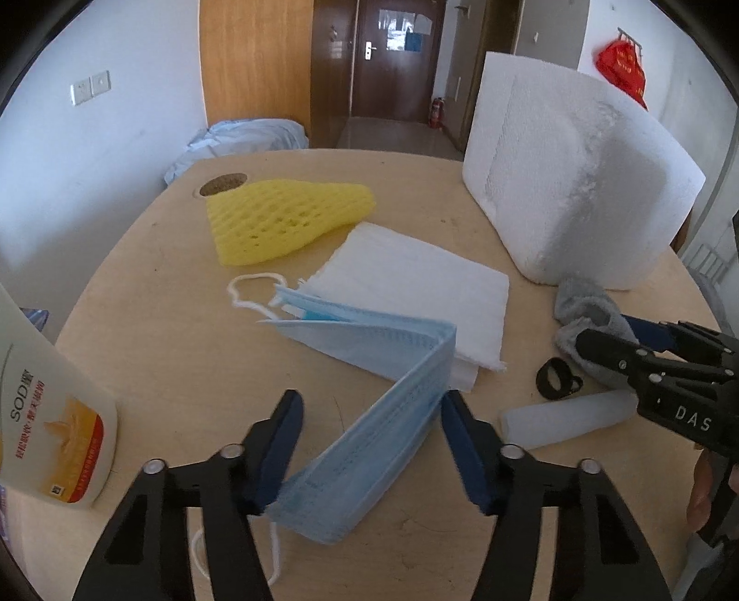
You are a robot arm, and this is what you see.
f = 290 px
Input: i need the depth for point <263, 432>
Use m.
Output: 0.080
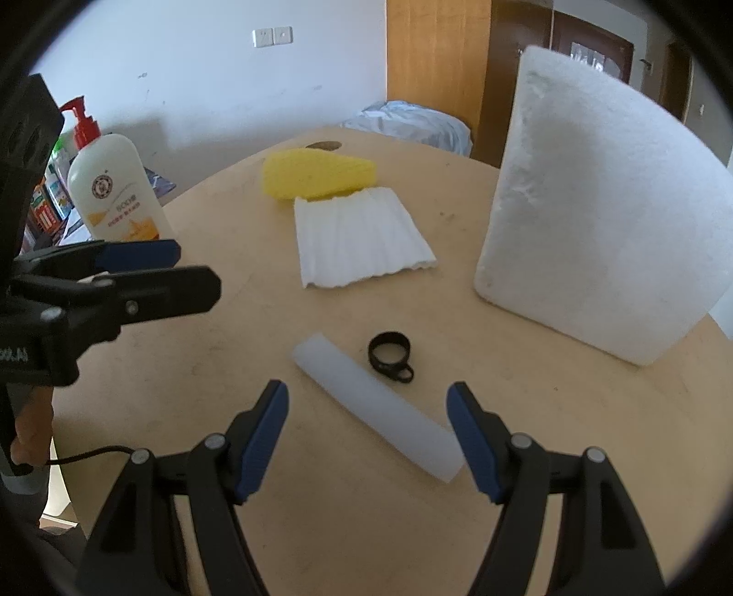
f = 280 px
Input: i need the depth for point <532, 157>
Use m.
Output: 0.097
